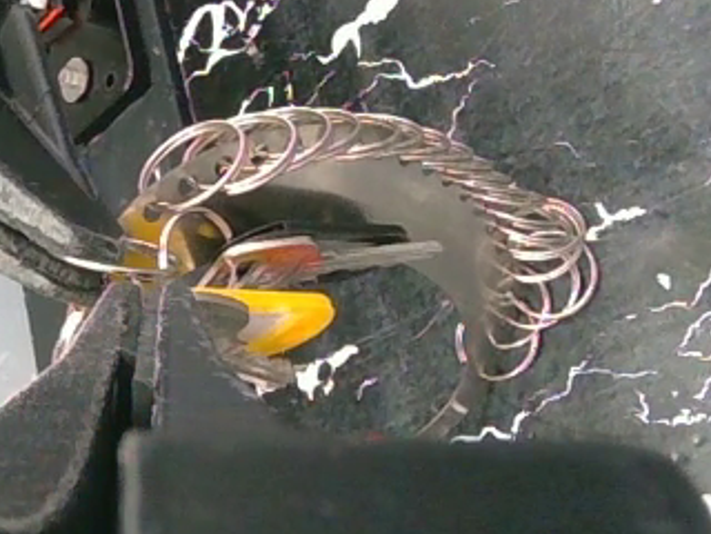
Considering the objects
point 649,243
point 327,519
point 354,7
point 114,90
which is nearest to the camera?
point 327,519

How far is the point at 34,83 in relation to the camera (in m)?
0.183

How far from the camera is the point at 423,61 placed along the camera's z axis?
0.287 metres

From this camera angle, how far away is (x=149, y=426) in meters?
0.088

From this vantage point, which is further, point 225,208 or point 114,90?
point 114,90

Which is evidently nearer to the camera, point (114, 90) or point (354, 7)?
point (354, 7)

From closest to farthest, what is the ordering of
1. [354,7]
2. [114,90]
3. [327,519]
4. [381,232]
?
1. [327,519]
2. [381,232]
3. [354,7]
4. [114,90]

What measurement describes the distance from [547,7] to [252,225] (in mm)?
126

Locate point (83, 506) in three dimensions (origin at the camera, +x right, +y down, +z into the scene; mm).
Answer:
(-11, 10, 40)

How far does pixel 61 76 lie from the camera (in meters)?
0.404

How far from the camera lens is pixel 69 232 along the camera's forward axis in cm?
14.9

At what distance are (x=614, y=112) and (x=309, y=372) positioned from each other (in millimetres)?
121

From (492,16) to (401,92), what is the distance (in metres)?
0.036

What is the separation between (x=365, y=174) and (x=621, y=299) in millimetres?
85

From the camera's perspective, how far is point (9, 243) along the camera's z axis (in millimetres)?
150

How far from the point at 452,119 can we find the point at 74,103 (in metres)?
0.191

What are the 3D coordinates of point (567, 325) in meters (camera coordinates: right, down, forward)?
(0.051, 0.014, 0.254)

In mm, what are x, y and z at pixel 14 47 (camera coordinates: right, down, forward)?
(-71, -46, 191)

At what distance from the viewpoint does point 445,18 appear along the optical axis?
283 mm

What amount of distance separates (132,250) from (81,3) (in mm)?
283

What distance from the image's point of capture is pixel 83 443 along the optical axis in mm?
80

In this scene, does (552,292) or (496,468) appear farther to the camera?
(552,292)

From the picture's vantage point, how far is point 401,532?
0.033m
